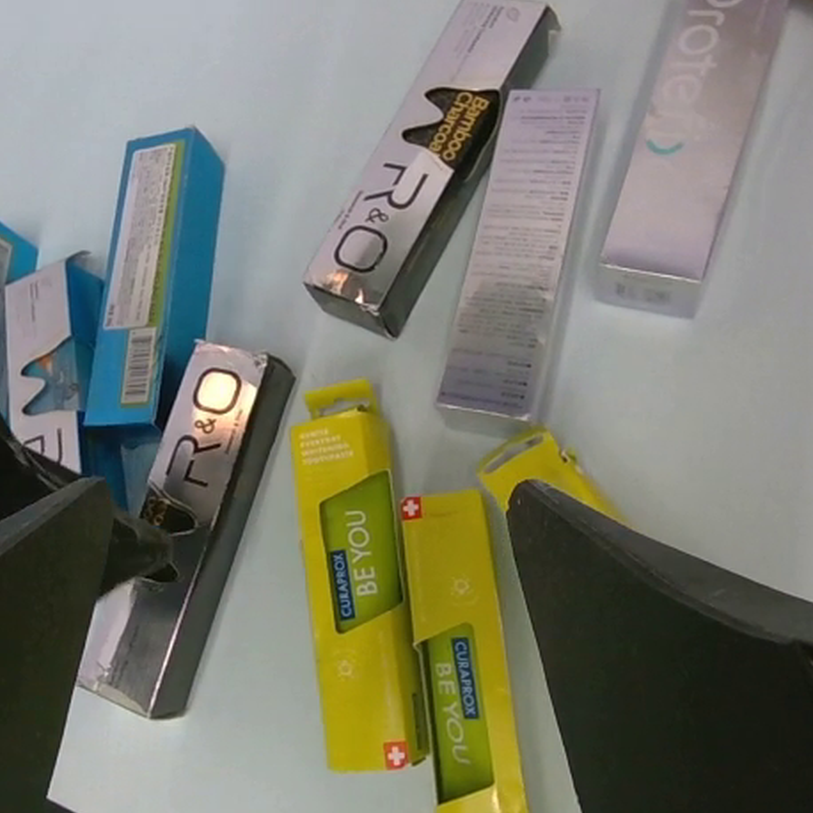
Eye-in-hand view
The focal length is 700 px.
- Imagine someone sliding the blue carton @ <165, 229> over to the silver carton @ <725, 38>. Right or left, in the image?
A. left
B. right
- B.
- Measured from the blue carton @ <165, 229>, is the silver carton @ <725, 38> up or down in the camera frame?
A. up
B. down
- A.
